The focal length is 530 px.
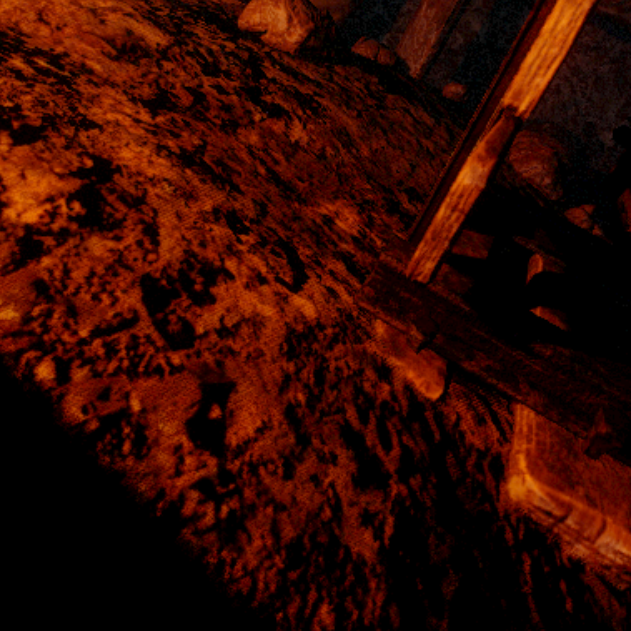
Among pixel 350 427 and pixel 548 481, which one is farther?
pixel 548 481

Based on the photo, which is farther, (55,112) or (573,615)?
(55,112)

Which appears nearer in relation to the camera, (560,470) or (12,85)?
(560,470)

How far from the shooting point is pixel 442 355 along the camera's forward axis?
84 centimetres

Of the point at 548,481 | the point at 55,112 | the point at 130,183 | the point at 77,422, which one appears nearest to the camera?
the point at 77,422

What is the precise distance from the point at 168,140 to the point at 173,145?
1.0 inches

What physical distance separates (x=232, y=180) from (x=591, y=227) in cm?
164

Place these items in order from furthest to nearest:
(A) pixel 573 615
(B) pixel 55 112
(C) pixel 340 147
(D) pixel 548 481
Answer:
(C) pixel 340 147
(B) pixel 55 112
(D) pixel 548 481
(A) pixel 573 615

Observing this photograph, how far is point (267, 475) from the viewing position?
1.82ft

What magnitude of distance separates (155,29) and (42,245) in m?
1.22

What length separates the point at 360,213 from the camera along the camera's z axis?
51.2 inches

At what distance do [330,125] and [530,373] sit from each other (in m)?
1.10

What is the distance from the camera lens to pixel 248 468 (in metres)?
0.53

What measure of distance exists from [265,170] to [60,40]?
0.62 meters

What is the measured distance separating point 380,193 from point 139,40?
80 cm

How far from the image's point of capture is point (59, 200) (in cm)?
69

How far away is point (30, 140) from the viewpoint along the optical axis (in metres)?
0.77

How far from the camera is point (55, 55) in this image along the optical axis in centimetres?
125

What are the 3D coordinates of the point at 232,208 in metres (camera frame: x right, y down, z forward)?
(-0.15, -0.19, 0.97)

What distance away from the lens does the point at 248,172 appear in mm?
1194

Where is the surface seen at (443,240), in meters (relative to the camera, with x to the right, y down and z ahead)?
(0.16, -0.09, 0.65)

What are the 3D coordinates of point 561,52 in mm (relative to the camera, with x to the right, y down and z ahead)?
(259, -276, 524)

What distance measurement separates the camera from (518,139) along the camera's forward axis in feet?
7.32
